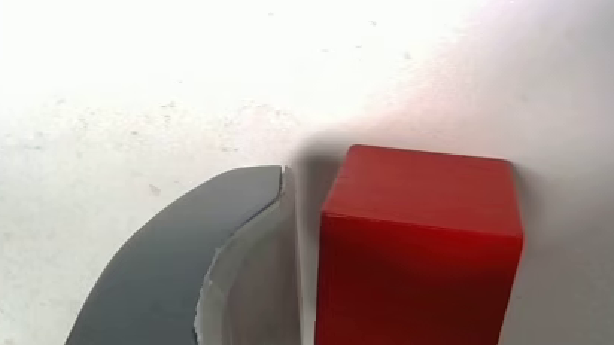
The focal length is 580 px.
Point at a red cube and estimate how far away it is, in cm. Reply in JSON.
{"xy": [418, 263], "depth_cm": 11.9}
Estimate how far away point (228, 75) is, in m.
0.152
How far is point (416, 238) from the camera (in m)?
0.117
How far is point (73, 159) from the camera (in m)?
0.177
